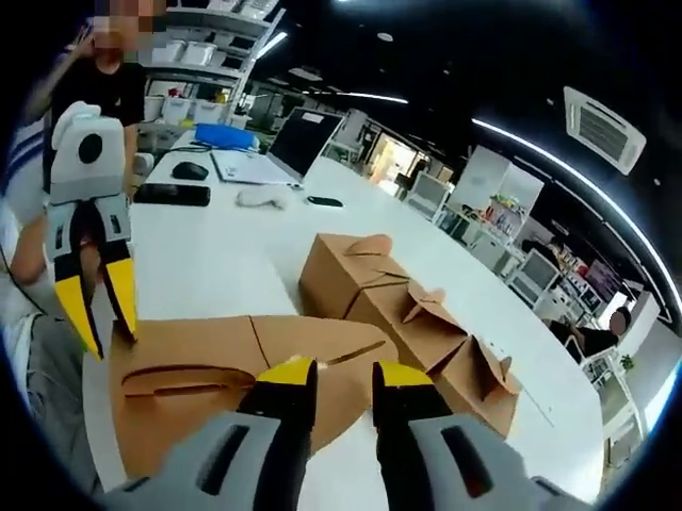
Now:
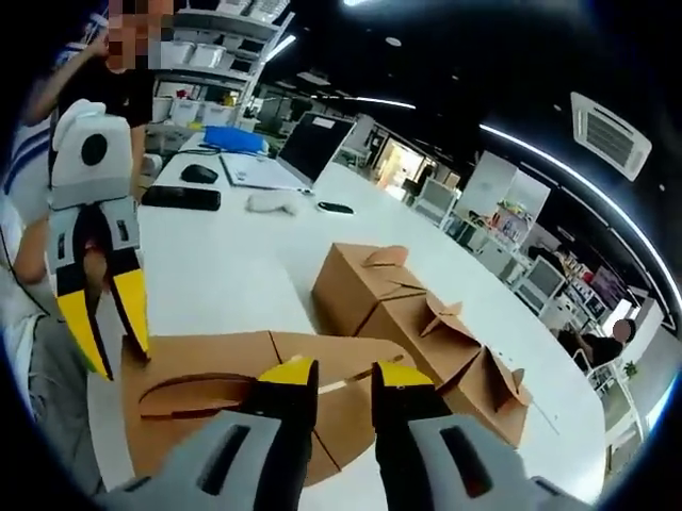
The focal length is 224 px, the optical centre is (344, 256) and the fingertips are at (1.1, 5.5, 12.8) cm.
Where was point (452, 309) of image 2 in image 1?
[434, 296]
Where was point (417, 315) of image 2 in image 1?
[400, 303]
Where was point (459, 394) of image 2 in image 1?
[445, 382]
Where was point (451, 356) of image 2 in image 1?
[434, 343]
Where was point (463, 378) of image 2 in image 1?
[447, 366]
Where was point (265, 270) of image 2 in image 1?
[253, 262]
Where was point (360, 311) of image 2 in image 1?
[344, 300]
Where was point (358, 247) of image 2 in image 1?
[342, 237]
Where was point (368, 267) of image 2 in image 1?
[350, 256]
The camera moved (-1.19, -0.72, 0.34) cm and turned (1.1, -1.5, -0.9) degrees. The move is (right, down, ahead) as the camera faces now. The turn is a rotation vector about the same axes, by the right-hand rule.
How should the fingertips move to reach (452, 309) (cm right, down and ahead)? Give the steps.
In image 1: (434, 296)
Lens distortion: too large to triangulate
Estimated depth ≈ 18.7 cm
Right of the camera ≈ 10.0 cm
Down from the camera ≈ 4.9 cm
From the fingertips = (right, down, depth) - fingertips = (10.0, 4.9, 18.7) - (1.1, 5.5, 12.8) = (8.9, -0.6, 5.9) cm
Would closing now pinch that exact spot? no
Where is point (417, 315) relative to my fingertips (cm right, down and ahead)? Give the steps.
In image 1: (400, 303)
Lens distortion: too large to triangulate
Estimated depth ≈ 20.3 cm
Right of the camera ≈ 7.0 cm
Down from the camera ≈ 5.7 cm
From the fingertips = (right, down, depth) - fingertips = (7.0, 5.7, 20.3) - (1.1, 5.5, 12.8) = (5.9, 0.2, 7.5) cm
Would closing now pinch that exact spot? no
